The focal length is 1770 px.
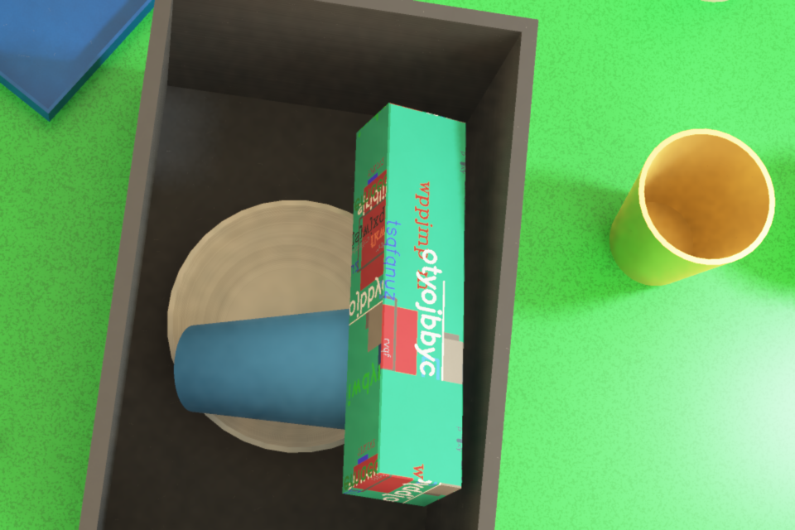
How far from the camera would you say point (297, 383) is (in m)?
0.932

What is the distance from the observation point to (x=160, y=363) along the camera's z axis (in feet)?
3.385

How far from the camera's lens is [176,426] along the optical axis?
102.5 cm

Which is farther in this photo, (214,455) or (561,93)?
(561,93)

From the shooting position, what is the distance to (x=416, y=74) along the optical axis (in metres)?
1.010

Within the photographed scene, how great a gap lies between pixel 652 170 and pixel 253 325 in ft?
0.835

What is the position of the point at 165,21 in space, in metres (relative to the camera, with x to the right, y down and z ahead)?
(-0.119, -0.125, 0.905)

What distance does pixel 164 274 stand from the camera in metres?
1.044

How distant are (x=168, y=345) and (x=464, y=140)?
224 mm

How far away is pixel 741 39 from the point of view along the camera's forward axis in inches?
44.85

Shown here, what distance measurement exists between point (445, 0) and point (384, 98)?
9.7 cm

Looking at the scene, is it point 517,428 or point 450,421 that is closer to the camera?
point 450,421

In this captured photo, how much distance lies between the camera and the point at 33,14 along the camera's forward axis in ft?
3.508

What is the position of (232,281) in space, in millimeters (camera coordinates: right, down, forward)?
(-97, 9, 1042)

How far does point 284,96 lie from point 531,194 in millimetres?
163

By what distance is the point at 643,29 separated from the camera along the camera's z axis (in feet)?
3.709

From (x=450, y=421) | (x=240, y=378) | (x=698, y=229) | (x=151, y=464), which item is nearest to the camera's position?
(x=450, y=421)
